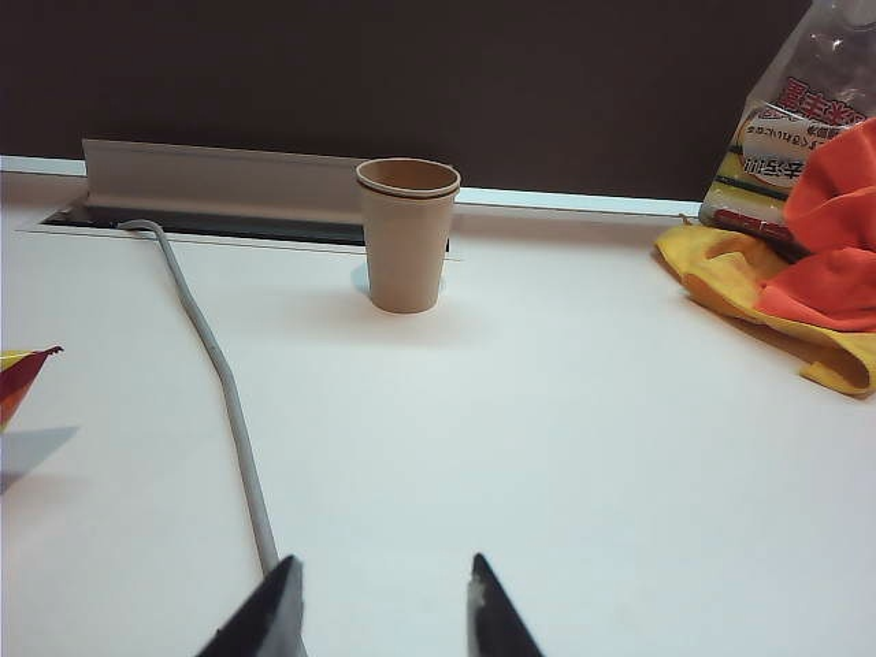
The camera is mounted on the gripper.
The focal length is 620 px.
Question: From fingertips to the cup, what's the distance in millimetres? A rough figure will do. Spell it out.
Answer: three hundred thirty-nine millimetres

